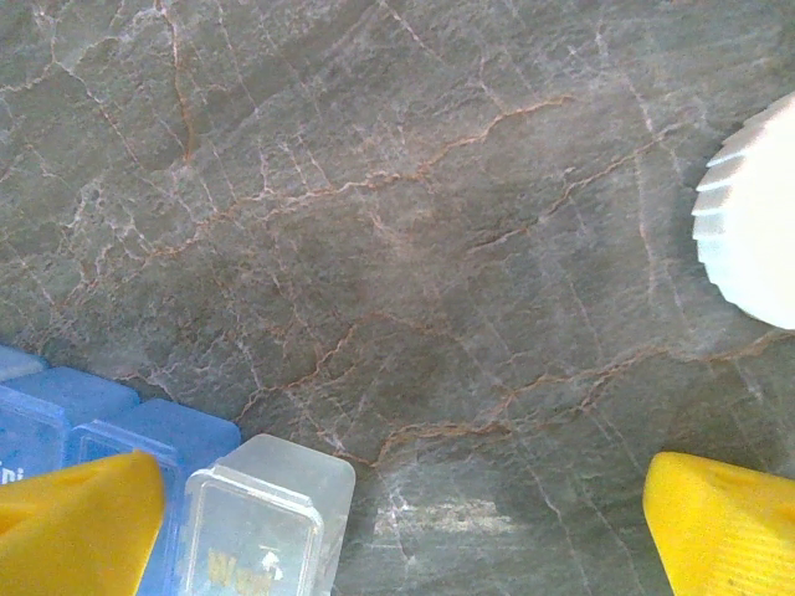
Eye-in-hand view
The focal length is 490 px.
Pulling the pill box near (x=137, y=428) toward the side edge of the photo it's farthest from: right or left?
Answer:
right
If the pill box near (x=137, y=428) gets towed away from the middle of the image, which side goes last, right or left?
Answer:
right
